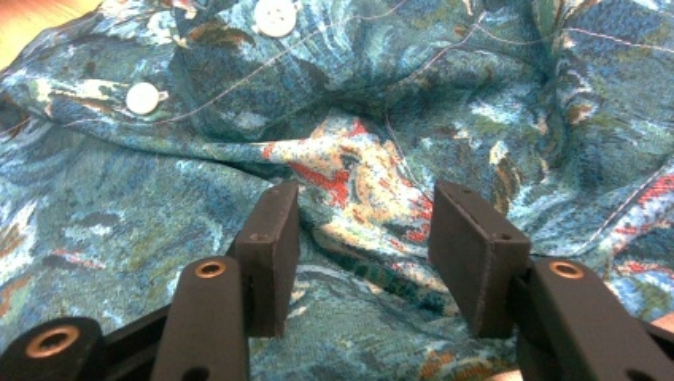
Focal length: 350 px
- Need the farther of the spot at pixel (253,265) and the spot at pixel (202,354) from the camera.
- the spot at pixel (253,265)
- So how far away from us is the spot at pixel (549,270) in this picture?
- 6.7cm
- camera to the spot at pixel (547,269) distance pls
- 6.8cm
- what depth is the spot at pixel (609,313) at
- 5.6cm
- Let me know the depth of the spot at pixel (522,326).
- 6.9cm
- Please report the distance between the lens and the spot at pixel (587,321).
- 5.5cm
